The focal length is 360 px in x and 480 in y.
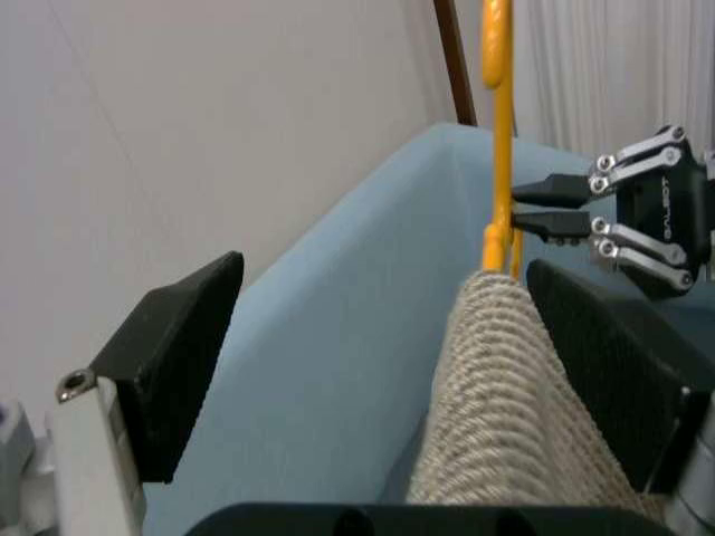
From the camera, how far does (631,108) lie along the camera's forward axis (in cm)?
103.8

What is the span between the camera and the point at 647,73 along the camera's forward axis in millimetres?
979

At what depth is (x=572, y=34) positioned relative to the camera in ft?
3.391

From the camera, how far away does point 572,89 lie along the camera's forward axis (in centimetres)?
110.3

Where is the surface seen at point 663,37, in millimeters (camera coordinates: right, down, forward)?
(799, -452, 925)

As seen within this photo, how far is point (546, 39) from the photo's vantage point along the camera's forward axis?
3.545 ft

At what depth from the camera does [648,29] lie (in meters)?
0.933

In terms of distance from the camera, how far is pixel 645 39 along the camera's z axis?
94.8 centimetres

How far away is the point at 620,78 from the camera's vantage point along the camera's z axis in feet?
3.343

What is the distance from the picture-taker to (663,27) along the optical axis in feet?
3.003

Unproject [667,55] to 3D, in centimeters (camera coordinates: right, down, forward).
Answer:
(82.1, -42.2, 93.7)
